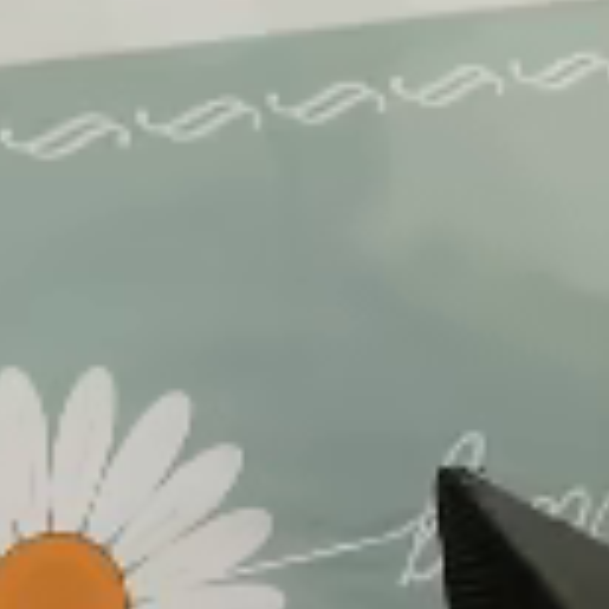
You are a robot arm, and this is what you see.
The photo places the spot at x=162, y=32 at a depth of 35 centimetres.
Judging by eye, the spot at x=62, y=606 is 35 centimetres from the camera.
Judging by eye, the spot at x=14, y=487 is 34 centimetres from the camera.
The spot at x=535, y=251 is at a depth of 39 centimetres.
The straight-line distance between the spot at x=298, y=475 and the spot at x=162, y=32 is 12 centimetres.
